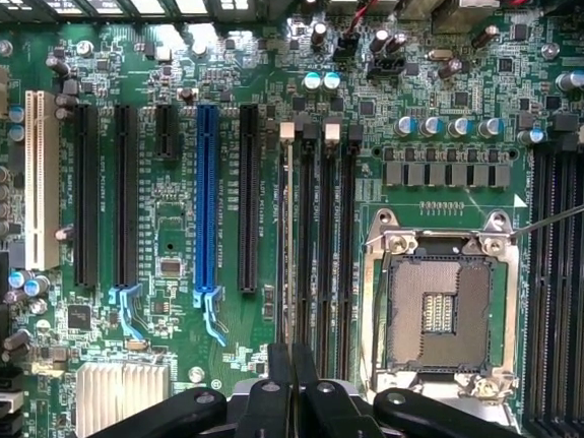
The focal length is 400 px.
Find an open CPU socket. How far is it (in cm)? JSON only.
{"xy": [439, 310], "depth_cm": 19.8}
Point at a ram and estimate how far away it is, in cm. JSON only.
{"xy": [286, 234], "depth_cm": 19.8}
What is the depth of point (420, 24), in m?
0.194
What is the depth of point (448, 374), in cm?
19.8
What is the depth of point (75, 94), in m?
0.200
